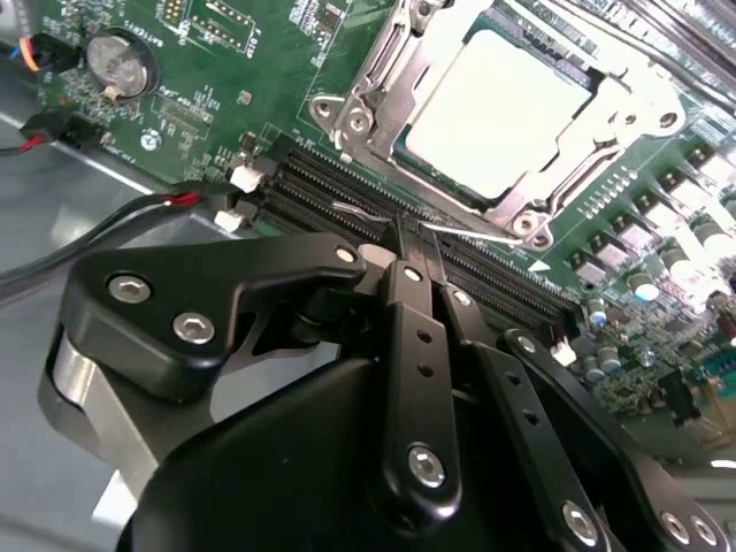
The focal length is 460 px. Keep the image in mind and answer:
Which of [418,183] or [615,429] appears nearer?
[615,429]

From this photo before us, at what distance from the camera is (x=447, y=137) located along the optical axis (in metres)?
0.146

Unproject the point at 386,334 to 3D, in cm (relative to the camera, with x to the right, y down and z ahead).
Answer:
(0.4, 1.3, 9.6)

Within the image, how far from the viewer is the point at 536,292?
18.9 centimetres

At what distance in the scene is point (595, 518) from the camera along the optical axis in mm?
67

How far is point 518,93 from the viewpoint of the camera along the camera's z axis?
13.4 centimetres

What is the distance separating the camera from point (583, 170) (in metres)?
0.149

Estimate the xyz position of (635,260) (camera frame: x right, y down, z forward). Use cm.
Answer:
(10.3, -0.5, 17.3)

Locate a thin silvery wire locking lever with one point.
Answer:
(470,235)

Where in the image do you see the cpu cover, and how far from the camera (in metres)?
(370,92), 0.143 metres

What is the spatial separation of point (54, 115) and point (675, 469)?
280 millimetres

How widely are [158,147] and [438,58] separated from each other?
0.363 ft

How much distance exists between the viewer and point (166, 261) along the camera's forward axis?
84 mm

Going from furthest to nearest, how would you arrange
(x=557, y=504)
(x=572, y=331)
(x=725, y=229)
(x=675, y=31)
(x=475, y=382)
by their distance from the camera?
(x=572, y=331) → (x=725, y=229) → (x=675, y=31) → (x=475, y=382) → (x=557, y=504)

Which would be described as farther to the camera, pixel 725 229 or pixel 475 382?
pixel 725 229

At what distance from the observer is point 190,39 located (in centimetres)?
14.7

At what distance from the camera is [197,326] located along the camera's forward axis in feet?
0.245

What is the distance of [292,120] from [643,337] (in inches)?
6.79

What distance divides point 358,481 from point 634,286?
0.500 ft
